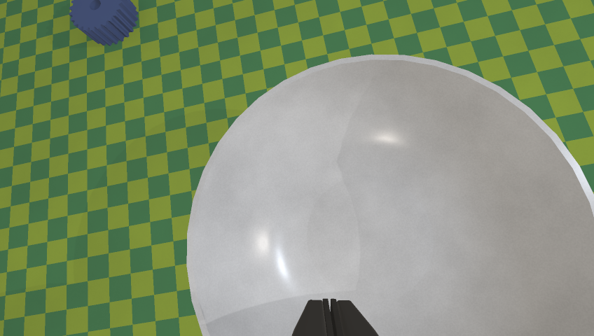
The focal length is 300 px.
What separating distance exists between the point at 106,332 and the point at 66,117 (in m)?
0.16

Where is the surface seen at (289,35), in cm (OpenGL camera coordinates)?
(-0.5, 9.7, -22.0)

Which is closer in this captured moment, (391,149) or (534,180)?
(534,180)

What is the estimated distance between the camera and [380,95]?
168 mm

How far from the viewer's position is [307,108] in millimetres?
171

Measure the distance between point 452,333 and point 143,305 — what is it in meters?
0.18

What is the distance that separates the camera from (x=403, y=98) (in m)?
0.17

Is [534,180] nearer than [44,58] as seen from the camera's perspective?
Yes

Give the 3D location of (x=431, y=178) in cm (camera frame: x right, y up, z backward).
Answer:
(8.0, -0.6, -17.8)

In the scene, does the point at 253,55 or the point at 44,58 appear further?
the point at 44,58

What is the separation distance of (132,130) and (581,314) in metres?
0.27

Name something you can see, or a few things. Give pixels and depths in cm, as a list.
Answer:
- bowl (393, 208): 18.0 cm
- gear (104, 19): 22.3 cm

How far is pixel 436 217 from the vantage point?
0.17 metres

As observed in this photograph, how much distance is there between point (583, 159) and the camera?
0.17 m

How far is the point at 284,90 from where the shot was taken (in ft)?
0.51

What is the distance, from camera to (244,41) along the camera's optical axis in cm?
22.4

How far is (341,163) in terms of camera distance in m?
0.19

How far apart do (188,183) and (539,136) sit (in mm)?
198
